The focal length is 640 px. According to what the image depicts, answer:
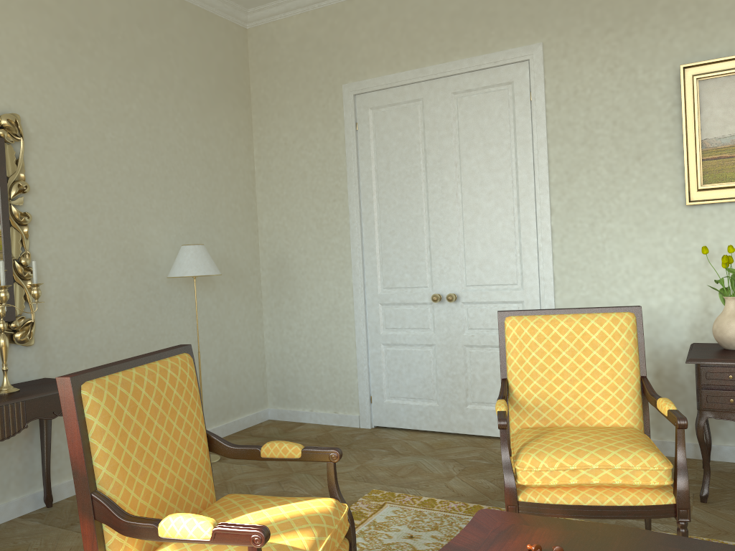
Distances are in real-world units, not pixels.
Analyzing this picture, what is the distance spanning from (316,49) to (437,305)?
237 cm

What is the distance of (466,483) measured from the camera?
382 cm

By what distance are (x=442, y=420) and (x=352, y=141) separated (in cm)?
233

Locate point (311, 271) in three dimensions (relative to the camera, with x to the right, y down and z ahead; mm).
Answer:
(-475, -34, 5436)

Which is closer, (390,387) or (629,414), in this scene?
(629,414)

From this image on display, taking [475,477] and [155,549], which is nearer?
[155,549]

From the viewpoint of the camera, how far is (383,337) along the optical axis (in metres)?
5.14

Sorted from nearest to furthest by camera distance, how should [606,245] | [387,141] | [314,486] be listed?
[314,486] < [606,245] < [387,141]

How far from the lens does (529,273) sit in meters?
4.55

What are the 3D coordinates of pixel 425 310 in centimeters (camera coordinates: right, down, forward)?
(46, 27, 495)

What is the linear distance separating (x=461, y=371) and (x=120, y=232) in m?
2.66

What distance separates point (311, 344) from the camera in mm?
5473

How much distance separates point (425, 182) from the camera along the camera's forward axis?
4916 millimetres

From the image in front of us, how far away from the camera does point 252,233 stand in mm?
5624

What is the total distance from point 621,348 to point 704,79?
2042 millimetres

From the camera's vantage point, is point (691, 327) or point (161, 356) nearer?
point (161, 356)

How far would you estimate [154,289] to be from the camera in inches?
182

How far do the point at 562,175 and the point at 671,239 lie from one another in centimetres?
82

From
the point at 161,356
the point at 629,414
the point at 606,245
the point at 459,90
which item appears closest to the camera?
the point at 161,356

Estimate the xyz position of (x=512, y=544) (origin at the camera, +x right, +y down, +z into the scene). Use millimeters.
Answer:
(432, 804, 1899)

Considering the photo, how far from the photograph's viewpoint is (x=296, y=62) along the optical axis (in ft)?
17.8

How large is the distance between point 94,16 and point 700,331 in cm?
446

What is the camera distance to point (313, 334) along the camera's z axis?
546cm
